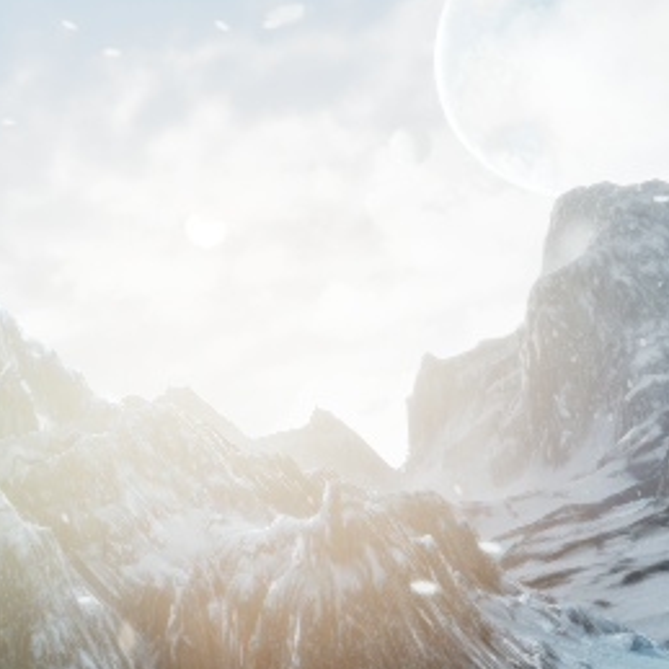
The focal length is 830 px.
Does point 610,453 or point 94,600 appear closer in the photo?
point 94,600

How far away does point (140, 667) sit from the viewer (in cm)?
727

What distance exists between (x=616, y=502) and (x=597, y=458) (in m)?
18.0

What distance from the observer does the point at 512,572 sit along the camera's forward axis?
27904 mm

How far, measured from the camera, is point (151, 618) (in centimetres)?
776

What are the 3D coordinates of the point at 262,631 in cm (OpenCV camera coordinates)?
(-66, 250, 704)

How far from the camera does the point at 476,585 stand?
36.2 ft

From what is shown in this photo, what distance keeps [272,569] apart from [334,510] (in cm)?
105

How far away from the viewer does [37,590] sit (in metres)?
7.15

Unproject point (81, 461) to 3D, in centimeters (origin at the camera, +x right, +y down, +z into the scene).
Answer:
(-293, 144, 920)

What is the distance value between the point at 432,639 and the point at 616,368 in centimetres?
8017

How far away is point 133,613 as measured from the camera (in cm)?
781

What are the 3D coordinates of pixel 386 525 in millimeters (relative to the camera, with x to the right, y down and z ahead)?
(409, 1707, 7582)

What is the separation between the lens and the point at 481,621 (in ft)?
24.1

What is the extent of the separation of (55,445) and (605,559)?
18868mm

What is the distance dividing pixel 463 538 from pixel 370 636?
16.7ft

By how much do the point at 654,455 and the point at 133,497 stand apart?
189 ft

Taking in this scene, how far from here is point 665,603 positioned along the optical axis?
16215mm

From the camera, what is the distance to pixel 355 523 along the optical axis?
7388 mm
